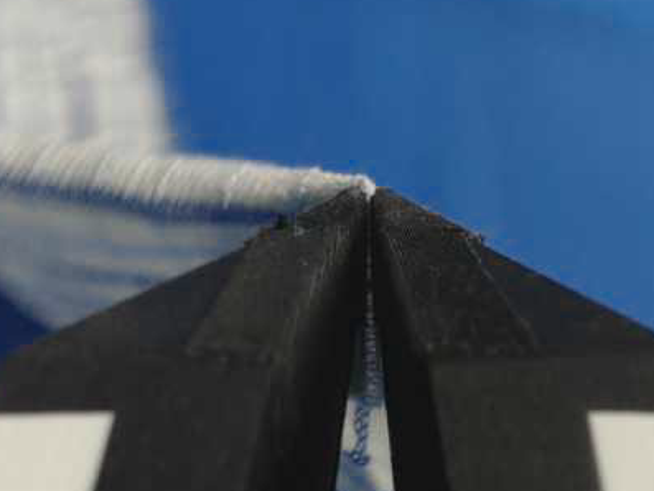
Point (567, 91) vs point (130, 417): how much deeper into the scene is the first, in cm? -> 28.8 cm
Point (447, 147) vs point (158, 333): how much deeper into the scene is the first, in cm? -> 24.9 cm
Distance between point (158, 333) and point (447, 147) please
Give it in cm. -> 25.8 cm
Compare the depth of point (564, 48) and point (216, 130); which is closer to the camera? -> Point (216, 130)
